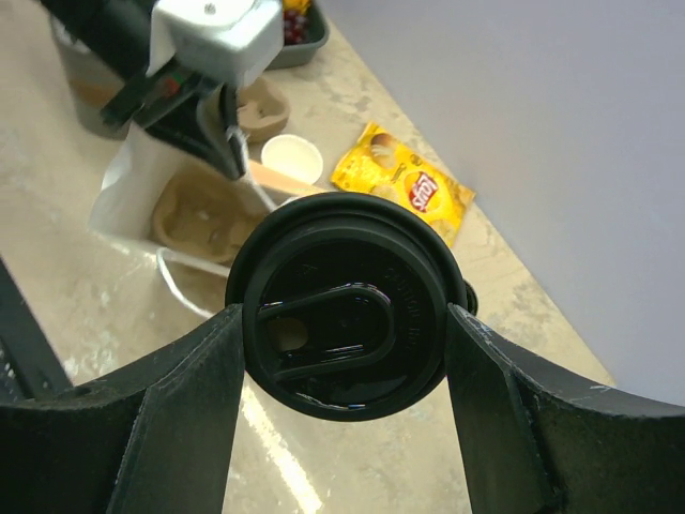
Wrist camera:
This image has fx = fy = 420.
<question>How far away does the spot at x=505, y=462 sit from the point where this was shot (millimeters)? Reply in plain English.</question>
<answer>Seen from the camera, the spot at x=505, y=462 lies at a depth of 85 mm.</answer>
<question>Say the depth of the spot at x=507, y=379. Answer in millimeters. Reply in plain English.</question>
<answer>The distance between the lens and the spot at x=507, y=379 is 84 mm.</answer>
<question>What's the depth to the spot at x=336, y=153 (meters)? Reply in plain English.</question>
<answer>The distance from the camera to the spot at x=336, y=153 is 0.746 m.</answer>
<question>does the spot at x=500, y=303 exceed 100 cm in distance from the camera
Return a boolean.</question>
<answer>False</answer>
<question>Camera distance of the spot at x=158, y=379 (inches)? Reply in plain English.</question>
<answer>Measured from the camera, the spot at x=158, y=379 is 3.2 in away.</answer>
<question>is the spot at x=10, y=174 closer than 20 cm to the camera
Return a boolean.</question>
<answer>False</answer>
